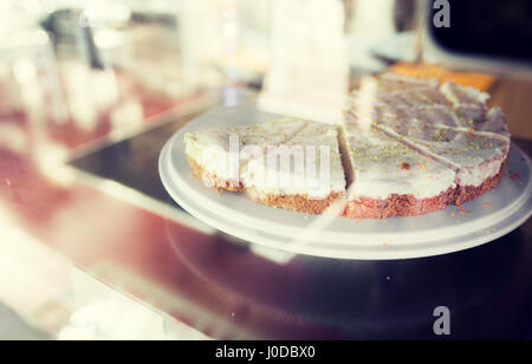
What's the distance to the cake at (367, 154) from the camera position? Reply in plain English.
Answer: The cake at (367, 154) appears at a camera distance of 0.462 meters.
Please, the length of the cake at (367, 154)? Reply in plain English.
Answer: Along its longest axis, the cake at (367, 154) measures 0.245 meters.
